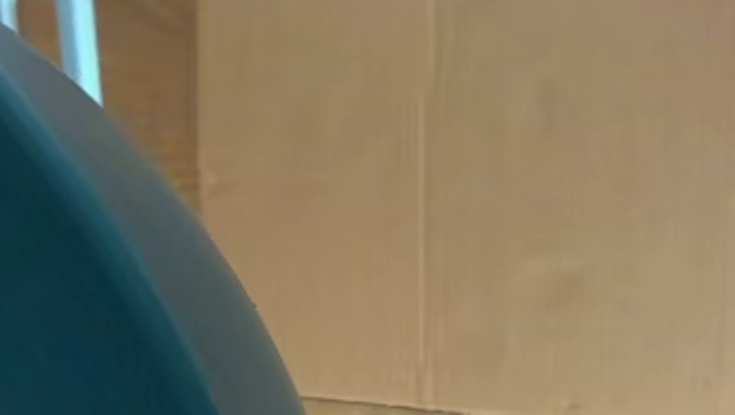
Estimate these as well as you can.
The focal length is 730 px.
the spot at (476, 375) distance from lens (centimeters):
45.9
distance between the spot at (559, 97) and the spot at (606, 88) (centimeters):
2.7
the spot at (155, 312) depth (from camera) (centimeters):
6.9
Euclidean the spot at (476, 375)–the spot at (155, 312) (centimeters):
41.2
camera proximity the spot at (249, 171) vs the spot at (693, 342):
spot at (693, 342)
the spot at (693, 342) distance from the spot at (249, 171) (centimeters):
30.7
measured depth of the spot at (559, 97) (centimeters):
44.7
